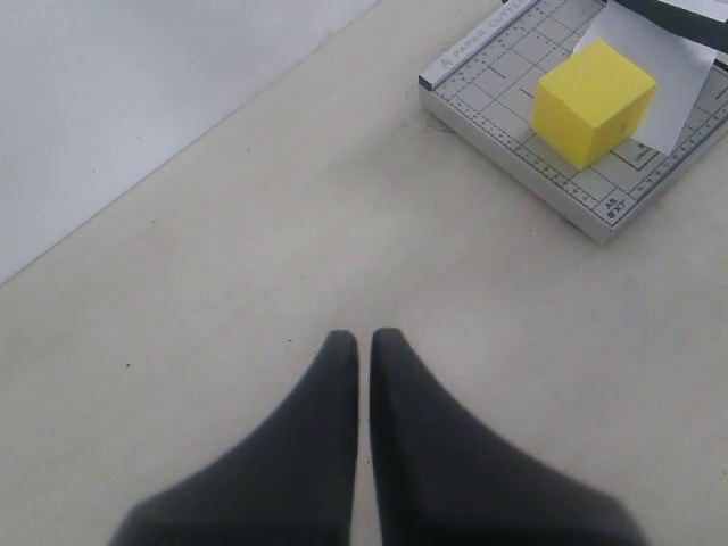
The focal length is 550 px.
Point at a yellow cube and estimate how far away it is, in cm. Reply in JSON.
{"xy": [593, 101], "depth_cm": 40.8}
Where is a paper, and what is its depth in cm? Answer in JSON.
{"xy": [673, 59], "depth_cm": 47.8}
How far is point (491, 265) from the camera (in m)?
0.47
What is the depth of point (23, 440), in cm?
48.9
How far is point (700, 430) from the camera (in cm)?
39.7
